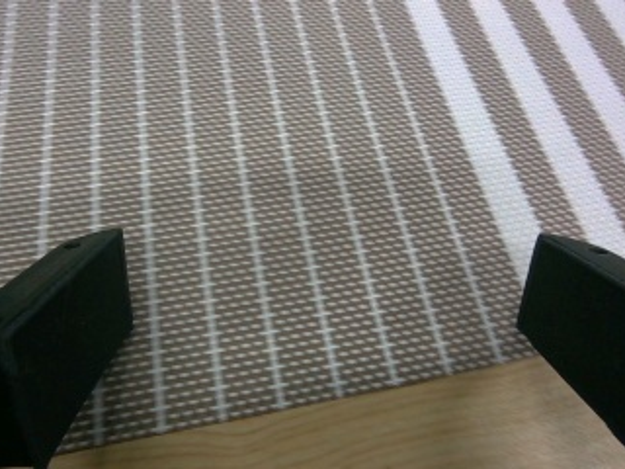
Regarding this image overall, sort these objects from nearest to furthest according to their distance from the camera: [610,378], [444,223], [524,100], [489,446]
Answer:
[610,378], [489,446], [444,223], [524,100]

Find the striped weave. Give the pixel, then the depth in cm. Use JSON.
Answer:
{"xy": [311, 215], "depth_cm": 10.9}

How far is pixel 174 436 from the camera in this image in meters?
0.086

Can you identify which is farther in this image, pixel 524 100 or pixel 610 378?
pixel 524 100

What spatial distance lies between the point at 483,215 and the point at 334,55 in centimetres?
6.6

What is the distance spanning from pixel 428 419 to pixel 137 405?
0.204ft

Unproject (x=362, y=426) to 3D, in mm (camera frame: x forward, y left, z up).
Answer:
(91, -10, -41)

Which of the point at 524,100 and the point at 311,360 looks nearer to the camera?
the point at 311,360

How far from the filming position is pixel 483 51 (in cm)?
13.9

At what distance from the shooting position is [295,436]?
8.8 centimetres

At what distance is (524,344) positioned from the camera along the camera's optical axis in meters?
0.102

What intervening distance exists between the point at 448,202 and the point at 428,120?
2.7 centimetres

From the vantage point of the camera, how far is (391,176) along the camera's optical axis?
0.117 m

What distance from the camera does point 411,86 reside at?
0.427 feet

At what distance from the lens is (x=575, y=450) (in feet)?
0.307

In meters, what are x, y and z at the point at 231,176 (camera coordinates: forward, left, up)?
(0.112, 0.022, 0.015)

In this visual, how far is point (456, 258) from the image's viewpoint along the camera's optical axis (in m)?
0.109

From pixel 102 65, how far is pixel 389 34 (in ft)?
0.296
